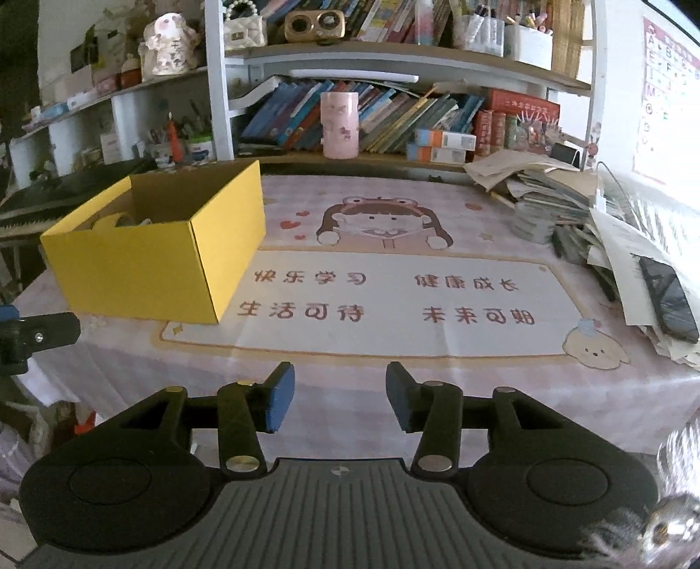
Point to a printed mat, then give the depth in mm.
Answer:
[393, 298], 363 mm

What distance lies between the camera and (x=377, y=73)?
65.2 centimetres

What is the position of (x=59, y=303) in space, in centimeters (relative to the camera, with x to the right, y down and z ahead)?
(-41.2, 1.9, 35.4)

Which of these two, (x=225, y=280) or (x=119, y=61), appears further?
(x=119, y=61)

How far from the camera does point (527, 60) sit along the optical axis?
0.510 meters

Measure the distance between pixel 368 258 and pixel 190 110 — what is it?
907mm

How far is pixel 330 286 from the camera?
1.256 feet

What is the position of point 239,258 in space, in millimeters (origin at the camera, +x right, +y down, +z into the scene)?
(-119, -40, 387)

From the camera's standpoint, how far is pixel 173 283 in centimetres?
29.8

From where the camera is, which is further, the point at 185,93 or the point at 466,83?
the point at 185,93

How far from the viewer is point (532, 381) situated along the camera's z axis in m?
0.260

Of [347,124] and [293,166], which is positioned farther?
[293,166]

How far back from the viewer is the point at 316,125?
0.761 metres

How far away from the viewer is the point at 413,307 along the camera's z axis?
349mm

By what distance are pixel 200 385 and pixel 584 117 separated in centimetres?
125.6

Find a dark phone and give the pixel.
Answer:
(669, 298)

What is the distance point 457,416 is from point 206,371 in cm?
26.2

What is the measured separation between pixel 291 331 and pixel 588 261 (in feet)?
1.454

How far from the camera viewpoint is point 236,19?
0.552 m
